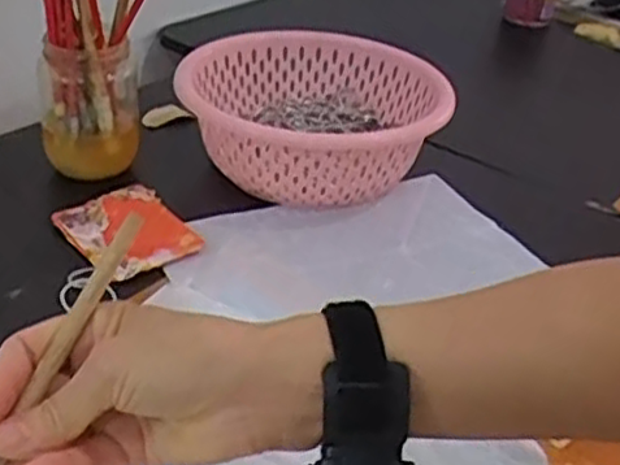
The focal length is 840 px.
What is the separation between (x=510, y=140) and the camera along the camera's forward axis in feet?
4.828

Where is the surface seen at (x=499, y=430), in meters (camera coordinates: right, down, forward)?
(0.082, 0.085, 0.364)

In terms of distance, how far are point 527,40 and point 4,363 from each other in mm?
948

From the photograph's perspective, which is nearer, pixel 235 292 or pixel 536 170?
pixel 235 292

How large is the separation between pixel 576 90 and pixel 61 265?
2.848 feet

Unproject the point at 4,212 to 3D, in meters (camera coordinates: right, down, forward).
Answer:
(-0.239, -0.016, 0.651)

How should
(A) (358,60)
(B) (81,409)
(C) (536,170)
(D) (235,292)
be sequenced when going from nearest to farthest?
(B) (81,409)
(D) (235,292)
(A) (358,60)
(C) (536,170)

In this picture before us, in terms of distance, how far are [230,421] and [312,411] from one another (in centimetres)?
3.4

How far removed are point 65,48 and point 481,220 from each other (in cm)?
35.9

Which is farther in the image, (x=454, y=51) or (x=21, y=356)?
(x=454, y=51)

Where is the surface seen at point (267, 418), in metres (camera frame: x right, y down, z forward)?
(-0.018, 0.076, 0.344)

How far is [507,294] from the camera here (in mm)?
368

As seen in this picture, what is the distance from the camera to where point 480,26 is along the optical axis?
3.880 feet

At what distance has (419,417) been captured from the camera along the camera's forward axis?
356 mm

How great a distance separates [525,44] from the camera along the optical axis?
45.41 inches

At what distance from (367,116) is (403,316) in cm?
47.8

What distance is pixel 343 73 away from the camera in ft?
2.651

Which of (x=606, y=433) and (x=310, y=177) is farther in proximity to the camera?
(x=310, y=177)

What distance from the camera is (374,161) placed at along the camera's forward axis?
2.186ft

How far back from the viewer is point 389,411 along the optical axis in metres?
0.346

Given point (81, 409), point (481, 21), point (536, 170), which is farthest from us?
point (536, 170)

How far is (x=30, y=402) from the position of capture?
35.7 centimetres

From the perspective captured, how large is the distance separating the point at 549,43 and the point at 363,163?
0.587m
